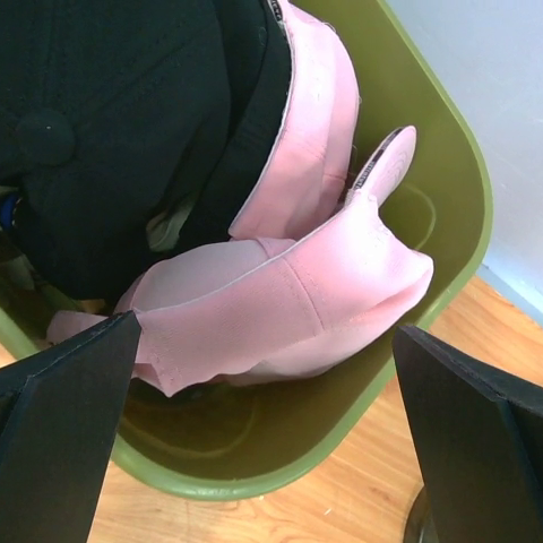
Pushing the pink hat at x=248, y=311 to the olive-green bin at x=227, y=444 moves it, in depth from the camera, farther
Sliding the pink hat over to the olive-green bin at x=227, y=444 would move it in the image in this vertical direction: down.
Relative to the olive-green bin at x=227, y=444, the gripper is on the right.
